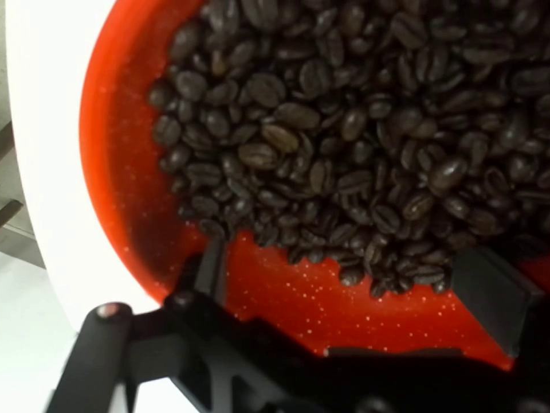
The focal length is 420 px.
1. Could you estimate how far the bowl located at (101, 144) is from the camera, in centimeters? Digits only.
13.1
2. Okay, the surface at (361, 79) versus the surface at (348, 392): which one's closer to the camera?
surface at (348, 392)
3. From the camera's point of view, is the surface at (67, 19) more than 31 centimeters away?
No.
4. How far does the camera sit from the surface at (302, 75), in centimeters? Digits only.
13.5
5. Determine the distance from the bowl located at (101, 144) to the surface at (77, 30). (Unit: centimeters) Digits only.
5.1
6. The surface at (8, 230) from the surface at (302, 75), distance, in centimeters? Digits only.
159.5
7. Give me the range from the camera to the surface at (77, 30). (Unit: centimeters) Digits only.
15.0
